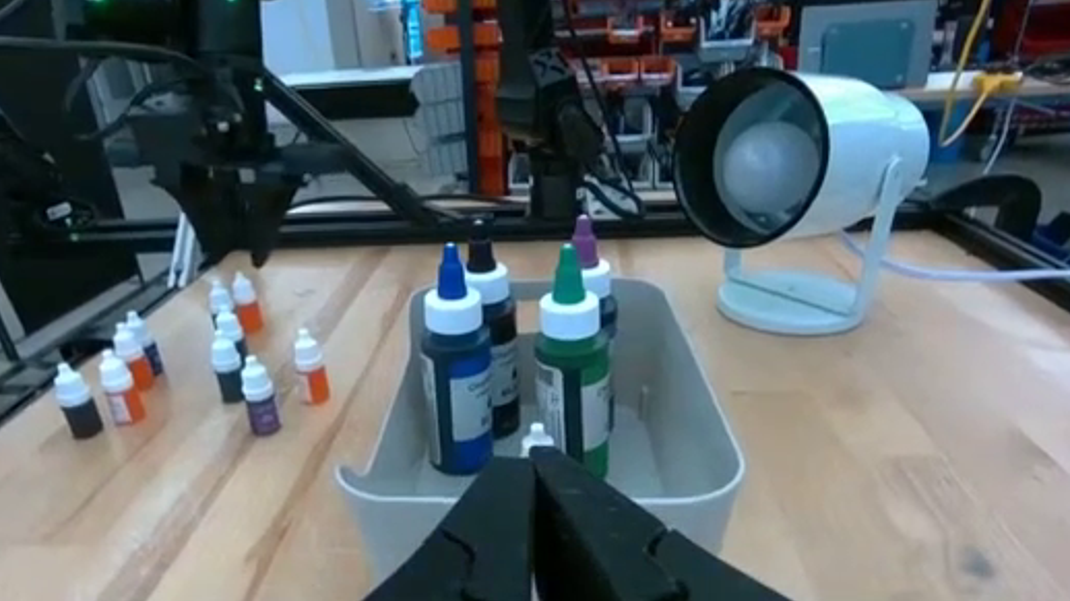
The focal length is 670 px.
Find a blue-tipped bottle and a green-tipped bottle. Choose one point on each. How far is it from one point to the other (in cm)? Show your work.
Blue-tipped bottle: pixel (453, 345), depth ~ 31.3 cm
Green-tipped bottle: pixel (573, 339), depth ~ 29.9 cm
Offset across the image ~ 5.4 cm
Depth offset = 31.3 - 29.9 = 1.4 cm
Straight-line distance = sqrt(offset across the image**2 + depth offset**2) = sqrt(5.4**2 + 1.4**2) = 5.6 cm
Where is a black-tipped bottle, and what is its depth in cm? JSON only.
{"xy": [486, 271], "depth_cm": 33.9}
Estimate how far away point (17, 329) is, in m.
2.44
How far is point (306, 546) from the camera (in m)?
0.32
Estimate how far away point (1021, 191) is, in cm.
62.1
